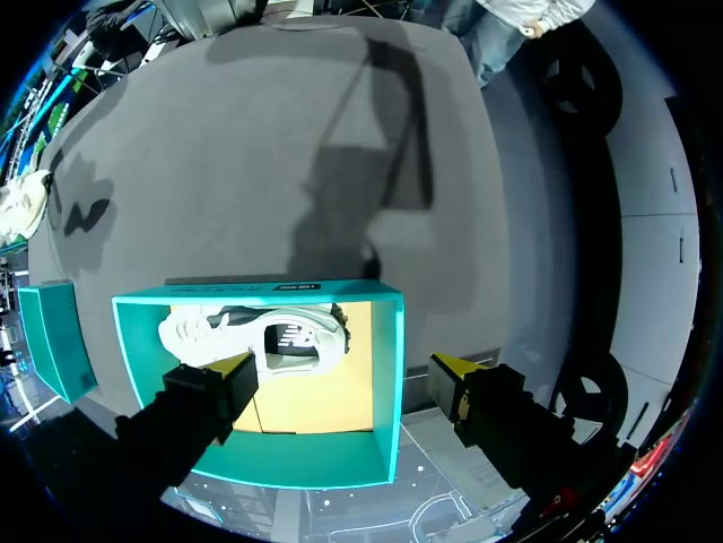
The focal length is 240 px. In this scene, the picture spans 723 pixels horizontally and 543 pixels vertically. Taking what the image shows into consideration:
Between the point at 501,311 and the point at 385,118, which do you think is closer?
the point at 385,118

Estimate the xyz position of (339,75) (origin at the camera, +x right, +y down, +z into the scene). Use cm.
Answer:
(-2.6, -36.2, 33.4)

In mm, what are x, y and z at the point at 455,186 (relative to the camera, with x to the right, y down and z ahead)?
(179, -148, 373)

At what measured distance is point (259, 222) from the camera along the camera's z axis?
1.123ft

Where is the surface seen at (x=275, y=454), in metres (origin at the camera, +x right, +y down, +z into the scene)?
(-0.136, 0.319, 0.309)

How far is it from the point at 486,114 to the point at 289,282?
51.6cm

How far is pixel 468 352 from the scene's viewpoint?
0.40 meters

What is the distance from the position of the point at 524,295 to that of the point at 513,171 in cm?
26.2

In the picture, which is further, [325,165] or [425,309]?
[425,309]

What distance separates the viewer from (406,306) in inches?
14.82

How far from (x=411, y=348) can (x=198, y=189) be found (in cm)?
45.4

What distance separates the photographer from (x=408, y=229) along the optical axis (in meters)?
0.37

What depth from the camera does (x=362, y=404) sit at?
14.81 inches

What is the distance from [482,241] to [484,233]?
15mm

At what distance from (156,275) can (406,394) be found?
50.6cm

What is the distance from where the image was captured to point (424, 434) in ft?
1.25

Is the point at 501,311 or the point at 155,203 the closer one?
the point at 155,203

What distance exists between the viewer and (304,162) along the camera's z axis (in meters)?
0.34

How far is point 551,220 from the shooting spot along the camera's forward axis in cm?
40.7

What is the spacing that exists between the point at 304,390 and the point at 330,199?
315mm

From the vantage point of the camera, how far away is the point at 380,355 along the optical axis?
1.029 feet
